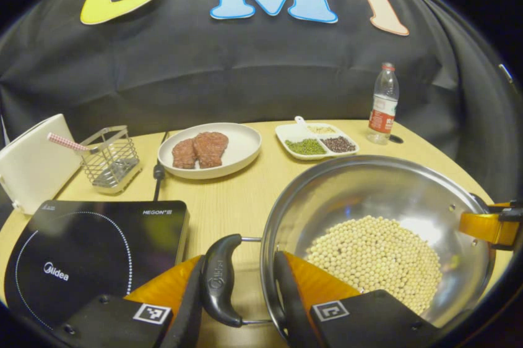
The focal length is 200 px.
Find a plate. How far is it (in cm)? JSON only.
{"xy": [241, 151], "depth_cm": 40.2}
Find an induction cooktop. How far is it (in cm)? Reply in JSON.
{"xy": [96, 247], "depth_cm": 14.8}
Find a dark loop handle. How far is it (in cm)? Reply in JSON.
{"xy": [216, 280], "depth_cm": 10.1}
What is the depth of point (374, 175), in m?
0.20
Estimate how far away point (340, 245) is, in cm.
18.2
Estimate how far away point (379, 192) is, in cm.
20.4
